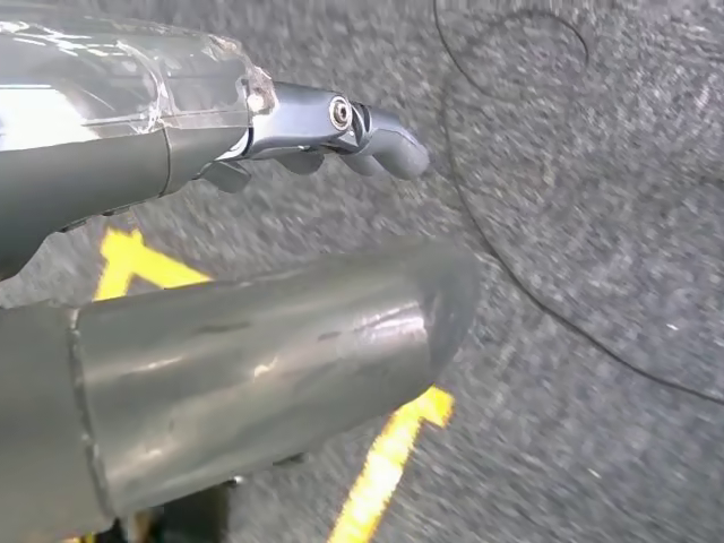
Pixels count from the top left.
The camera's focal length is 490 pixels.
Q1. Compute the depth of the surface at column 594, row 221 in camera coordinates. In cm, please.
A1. 74.7 centimetres

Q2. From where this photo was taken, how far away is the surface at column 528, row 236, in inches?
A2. 29.7 inches

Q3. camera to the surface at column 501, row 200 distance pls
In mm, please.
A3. 758 millimetres

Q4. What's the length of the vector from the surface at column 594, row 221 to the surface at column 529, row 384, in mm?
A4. 260 millimetres

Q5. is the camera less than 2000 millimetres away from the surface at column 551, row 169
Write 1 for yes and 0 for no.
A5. 1

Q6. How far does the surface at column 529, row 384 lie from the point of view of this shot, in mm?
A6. 753 millimetres

